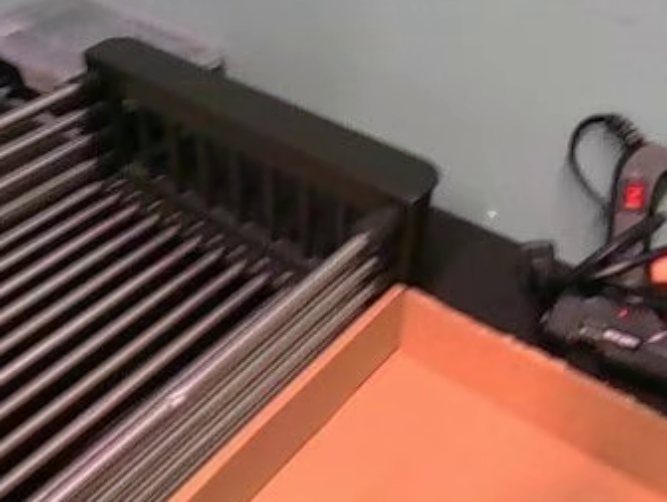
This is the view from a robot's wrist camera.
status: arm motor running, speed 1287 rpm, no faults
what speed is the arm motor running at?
the arm motor is running at 1287 rpm.
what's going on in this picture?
an open orange-brown tray sits beside a black rack with rows of metal rods, with a power strip and some cables off to the right on a grey surface.
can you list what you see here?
metal rods, a black slotted frame, an orange-brown tray, a power strip, black cables
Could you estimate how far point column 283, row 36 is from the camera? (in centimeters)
Its depth is about 48.9 centimeters.
